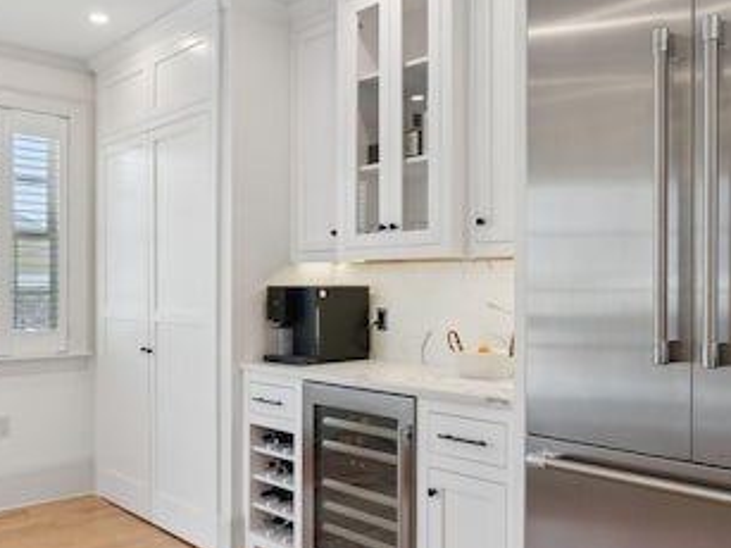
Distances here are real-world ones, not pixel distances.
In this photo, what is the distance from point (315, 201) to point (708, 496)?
7.34 ft

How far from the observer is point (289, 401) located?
335 centimetres

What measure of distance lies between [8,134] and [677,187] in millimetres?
3745

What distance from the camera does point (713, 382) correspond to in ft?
6.66

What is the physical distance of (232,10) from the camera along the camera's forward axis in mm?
3592

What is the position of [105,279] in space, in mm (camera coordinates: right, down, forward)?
(-1624, 38, 4518)

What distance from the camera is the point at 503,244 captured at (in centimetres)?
292

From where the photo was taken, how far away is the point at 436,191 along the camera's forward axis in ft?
9.99

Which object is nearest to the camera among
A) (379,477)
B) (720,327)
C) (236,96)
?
(720,327)

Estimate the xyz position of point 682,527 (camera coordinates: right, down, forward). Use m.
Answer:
(0.83, 0.68, 2.08)

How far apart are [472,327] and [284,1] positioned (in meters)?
1.88

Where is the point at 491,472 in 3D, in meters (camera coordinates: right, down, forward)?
(0.42, 0.68, 2.59)

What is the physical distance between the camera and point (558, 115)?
2.39 meters

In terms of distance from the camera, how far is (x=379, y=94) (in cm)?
328

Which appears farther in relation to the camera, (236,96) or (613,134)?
(236,96)

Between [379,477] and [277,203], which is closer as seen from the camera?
[379,477]

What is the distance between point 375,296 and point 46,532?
2.20m

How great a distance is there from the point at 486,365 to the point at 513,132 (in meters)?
0.89

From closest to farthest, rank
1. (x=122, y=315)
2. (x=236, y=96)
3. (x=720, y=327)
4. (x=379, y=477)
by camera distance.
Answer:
1. (x=720, y=327)
2. (x=379, y=477)
3. (x=236, y=96)
4. (x=122, y=315)

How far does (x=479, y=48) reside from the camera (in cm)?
301

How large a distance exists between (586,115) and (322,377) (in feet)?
4.93

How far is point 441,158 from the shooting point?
3033 mm

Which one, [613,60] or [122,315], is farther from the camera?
[122,315]
